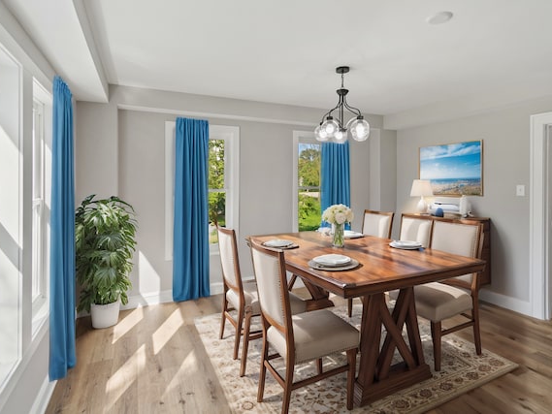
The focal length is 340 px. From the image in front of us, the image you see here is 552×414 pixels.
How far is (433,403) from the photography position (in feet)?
7.10

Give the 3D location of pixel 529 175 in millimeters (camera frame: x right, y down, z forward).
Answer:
(2726, -334, 3666)

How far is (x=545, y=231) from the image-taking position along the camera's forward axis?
11.6 ft

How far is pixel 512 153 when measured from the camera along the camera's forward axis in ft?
12.6

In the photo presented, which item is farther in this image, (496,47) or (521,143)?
(521,143)

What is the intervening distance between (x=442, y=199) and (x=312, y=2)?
136 inches

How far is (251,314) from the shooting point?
2.63 meters

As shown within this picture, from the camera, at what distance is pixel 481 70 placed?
3.14 metres

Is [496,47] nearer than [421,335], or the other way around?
[496,47]

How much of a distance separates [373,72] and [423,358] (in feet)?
8.14

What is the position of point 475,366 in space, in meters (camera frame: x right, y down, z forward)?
(1.52, 1.21, 2.60)

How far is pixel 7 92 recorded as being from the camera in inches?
75.0

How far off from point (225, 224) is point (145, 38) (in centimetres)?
256

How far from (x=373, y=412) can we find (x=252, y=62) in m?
2.79

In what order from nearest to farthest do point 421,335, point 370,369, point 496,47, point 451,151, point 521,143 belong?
point 370,369, point 496,47, point 421,335, point 521,143, point 451,151

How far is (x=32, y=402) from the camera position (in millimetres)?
2030

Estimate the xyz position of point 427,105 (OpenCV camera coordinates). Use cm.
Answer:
(201, -135, 453)

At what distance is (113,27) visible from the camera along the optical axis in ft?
7.83

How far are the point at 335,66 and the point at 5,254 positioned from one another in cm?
279

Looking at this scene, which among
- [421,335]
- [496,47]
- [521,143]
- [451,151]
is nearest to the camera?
[496,47]

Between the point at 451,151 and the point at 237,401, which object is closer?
the point at 237,401

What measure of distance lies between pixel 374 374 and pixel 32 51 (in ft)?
9.77

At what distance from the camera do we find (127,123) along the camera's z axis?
3.94 meters
